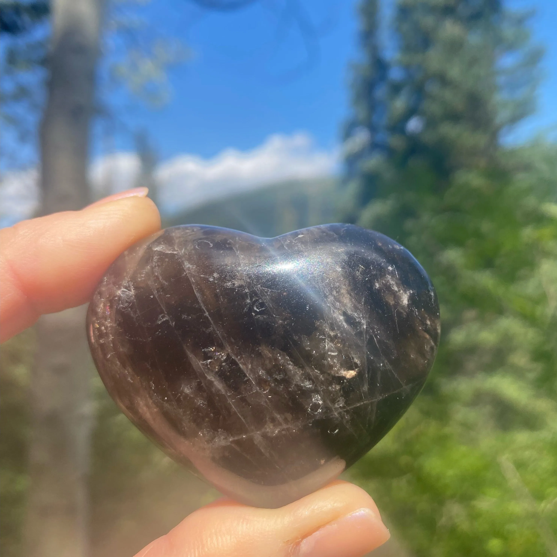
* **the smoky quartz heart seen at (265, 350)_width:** 5.8 cm.
